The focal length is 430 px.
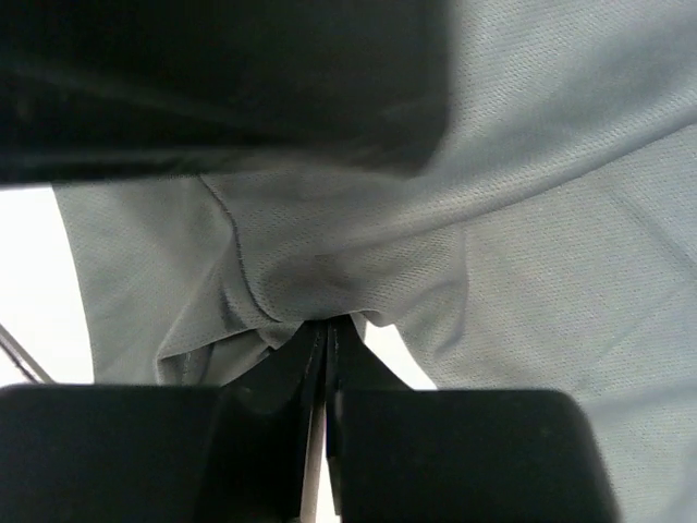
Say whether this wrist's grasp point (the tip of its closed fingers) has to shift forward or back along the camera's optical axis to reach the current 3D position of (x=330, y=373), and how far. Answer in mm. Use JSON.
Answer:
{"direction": "back", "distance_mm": 60}

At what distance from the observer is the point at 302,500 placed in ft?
0.234

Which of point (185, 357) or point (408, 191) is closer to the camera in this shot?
point (408, 191)

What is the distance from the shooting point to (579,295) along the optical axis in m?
0.154

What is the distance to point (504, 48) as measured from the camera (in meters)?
0.134

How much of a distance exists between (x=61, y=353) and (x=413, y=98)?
0.579 ft

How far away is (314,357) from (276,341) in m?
0.059

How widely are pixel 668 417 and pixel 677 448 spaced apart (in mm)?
14

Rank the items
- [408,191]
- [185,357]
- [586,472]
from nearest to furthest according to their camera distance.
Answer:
[586,472] < [408,191] < [185,357]

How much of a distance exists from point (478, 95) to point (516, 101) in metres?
0.012

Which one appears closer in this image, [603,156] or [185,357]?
[603,156]

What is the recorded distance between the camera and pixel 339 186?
0.141 metres

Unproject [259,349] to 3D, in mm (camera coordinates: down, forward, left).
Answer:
(30, 160, 33)

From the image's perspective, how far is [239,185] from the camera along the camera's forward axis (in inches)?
5.66

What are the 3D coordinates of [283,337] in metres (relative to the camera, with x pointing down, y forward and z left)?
(0.024, 0.146, 0.022)

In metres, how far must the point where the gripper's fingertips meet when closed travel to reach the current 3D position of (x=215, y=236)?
0.049

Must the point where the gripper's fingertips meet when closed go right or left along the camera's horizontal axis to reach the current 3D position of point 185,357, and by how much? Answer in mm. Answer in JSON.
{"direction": "left", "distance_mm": 54}

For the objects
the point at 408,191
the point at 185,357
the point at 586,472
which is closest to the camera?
the point at 586,472

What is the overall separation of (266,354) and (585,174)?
0.130 m

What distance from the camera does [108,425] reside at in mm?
32

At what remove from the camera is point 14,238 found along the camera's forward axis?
0.162m

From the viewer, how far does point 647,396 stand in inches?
6.23

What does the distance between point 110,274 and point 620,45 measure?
19.1 cm

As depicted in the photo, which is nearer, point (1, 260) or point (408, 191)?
point (408, 191)

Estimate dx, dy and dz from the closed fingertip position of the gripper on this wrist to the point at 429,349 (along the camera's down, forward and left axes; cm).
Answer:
(1.4, 0.9, -3.6)

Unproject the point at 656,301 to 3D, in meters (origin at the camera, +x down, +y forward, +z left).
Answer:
(0.012, 0.152, -0.111)

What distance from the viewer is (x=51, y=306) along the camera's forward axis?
0.168 m
